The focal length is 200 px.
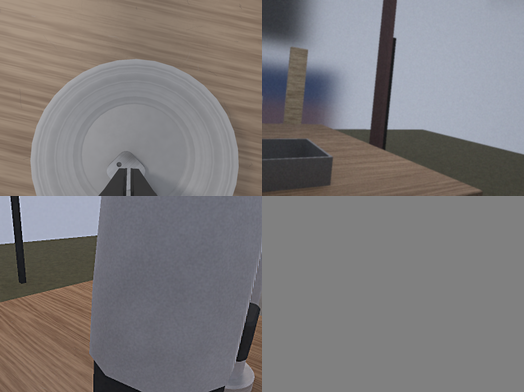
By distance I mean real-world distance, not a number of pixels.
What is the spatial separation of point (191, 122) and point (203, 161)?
0.031 m

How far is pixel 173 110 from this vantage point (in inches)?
5.97

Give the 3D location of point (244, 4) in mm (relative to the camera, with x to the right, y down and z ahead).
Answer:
(88, -73, 155)

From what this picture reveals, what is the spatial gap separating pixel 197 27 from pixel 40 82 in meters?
0.133

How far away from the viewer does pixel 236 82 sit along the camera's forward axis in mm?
157

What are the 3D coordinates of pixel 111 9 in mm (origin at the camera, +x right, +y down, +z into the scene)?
(-16, -70, 157)

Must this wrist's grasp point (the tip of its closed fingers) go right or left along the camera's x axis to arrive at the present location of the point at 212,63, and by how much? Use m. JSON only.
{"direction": "right", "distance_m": 0.066}

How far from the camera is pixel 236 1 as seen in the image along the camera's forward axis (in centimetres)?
15.5

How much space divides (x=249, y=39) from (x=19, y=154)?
206mm

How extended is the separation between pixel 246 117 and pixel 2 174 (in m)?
0.204

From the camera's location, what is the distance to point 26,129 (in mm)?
162

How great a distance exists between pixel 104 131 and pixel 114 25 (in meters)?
0.085

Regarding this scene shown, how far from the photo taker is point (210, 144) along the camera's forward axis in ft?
0.481

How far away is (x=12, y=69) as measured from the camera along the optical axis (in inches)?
6.29

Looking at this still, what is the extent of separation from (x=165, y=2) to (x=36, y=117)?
0.139 m

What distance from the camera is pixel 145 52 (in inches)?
6.20

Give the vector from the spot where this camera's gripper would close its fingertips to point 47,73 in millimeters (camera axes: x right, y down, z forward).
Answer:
(-66, -73, 15)

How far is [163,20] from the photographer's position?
0.156m

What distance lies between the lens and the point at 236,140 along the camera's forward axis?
159 mm

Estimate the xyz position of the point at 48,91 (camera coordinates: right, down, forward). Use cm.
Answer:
(-6.7, -0.5, 16.0)

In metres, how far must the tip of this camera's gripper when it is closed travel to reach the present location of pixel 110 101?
0.053
